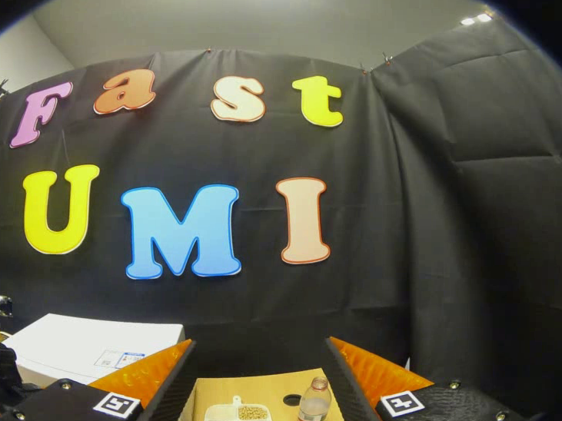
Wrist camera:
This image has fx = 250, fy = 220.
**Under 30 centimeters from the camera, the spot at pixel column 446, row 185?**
Nope

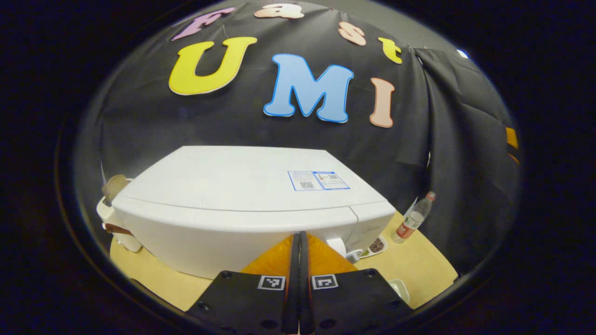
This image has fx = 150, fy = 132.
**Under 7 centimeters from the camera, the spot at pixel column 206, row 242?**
Nope

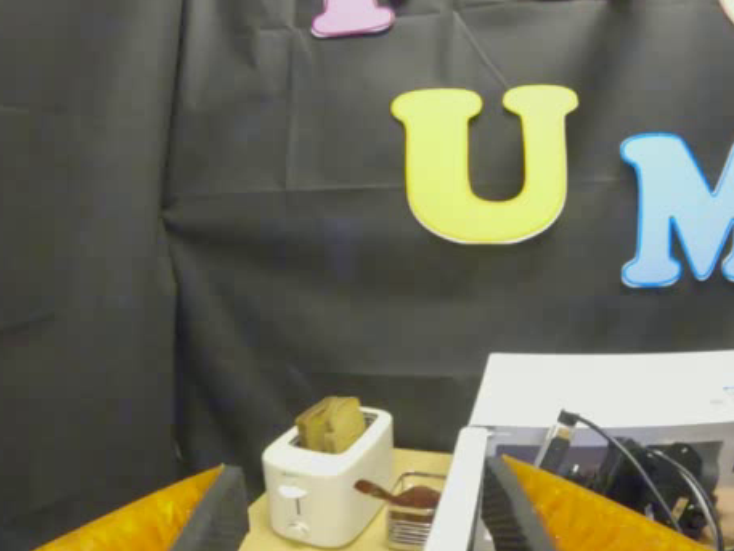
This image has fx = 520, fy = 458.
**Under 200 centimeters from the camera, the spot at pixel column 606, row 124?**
Yep

